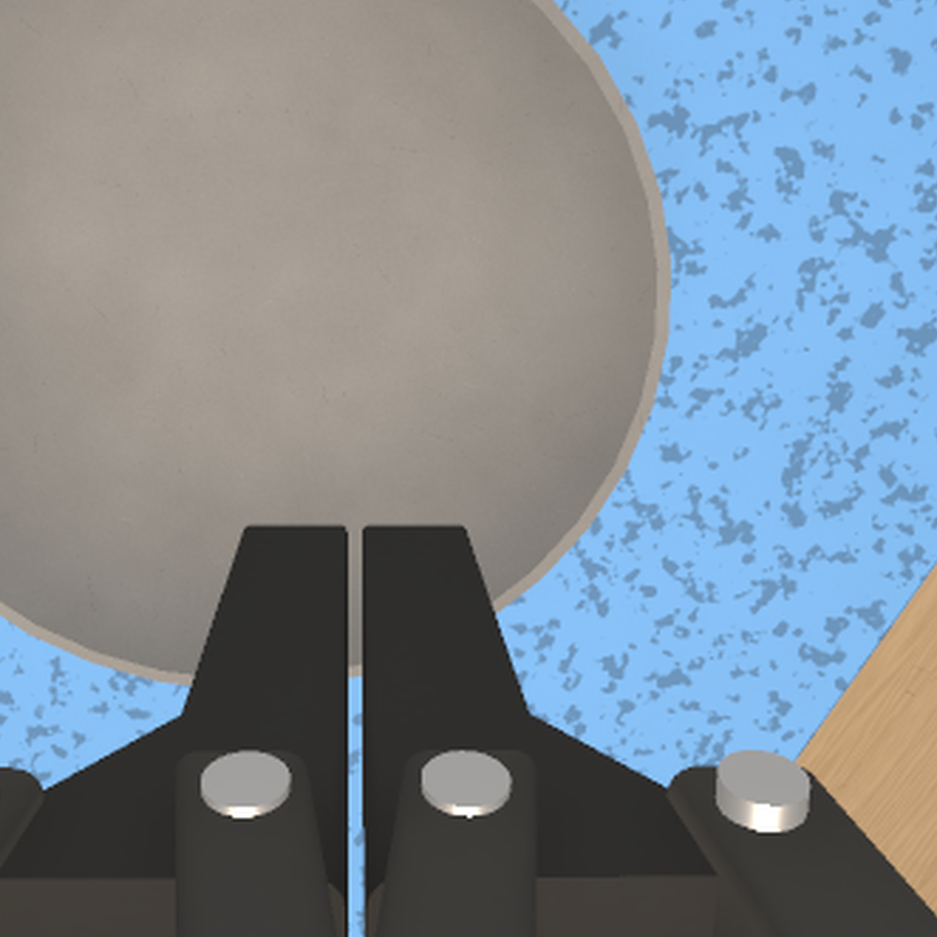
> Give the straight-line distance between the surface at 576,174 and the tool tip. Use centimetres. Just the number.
21.4
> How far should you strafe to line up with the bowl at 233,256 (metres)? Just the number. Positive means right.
-0.029
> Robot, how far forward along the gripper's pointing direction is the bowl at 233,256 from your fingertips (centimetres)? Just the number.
22.8
